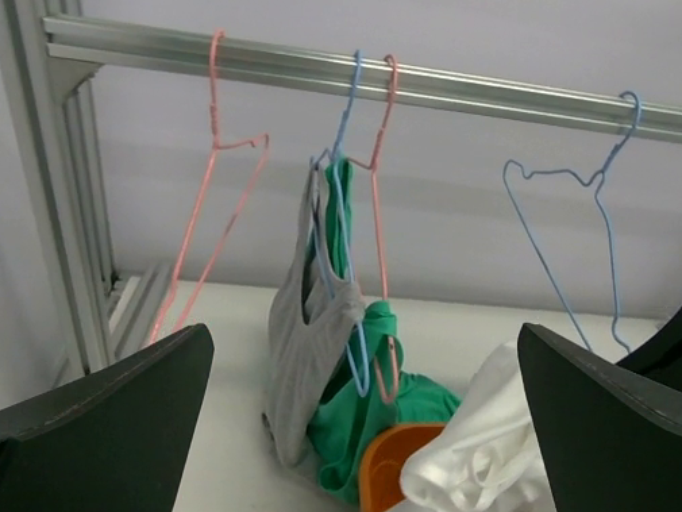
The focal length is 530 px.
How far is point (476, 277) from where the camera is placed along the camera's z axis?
3.397 feet

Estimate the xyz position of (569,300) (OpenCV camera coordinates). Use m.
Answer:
(0.477, 0.093, 1.078)

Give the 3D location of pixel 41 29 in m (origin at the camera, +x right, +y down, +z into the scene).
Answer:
(-0.245, -0.186, 0.449)

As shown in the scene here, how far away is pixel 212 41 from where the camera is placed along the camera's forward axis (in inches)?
18.08

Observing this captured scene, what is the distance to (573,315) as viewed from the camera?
1066 millimetres

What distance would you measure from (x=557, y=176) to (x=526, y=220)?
9.6 cm

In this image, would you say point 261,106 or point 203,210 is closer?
point 261,106

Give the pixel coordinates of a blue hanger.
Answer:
[341, 199]

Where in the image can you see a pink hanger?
(378,206)

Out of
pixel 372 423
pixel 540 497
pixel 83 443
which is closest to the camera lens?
pixel 83 443

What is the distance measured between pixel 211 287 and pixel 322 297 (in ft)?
1.53

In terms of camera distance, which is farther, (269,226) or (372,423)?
(269,226)

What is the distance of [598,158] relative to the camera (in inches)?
35.56

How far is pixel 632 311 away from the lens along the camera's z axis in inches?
43.45

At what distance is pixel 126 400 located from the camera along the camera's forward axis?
0.10 meters

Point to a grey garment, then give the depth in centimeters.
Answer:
(295, 345), 60.8 centimeters

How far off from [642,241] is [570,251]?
0.14 meters

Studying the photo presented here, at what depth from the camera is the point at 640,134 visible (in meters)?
0.50

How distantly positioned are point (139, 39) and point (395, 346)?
1.102ft

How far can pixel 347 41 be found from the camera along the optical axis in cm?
79.2
